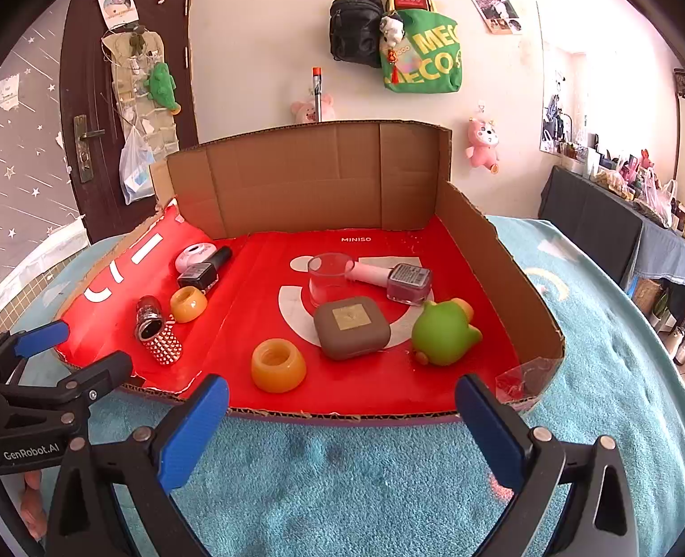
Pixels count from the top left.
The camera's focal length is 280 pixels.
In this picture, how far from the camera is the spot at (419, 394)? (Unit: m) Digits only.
0.154
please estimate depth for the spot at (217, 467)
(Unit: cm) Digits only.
11.8
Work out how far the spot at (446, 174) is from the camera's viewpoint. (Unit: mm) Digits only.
277
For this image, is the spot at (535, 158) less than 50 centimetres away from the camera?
no
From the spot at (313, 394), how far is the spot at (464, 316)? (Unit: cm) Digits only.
10.8
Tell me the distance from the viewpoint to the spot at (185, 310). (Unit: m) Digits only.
0.212
